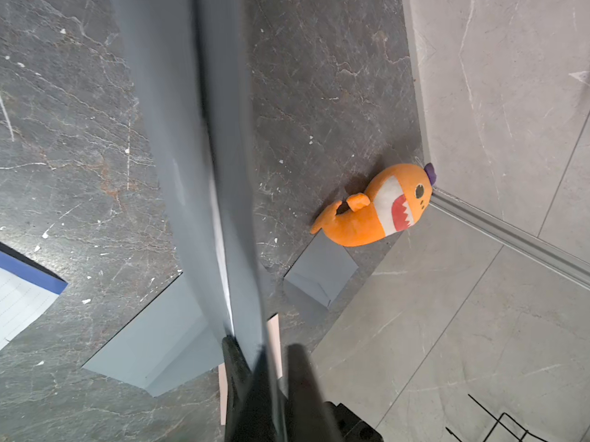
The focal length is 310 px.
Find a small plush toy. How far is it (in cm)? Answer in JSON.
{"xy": [387, 208], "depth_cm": 50.9}
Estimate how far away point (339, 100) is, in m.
0.419
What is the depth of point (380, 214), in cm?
51.5
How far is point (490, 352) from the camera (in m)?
0.658
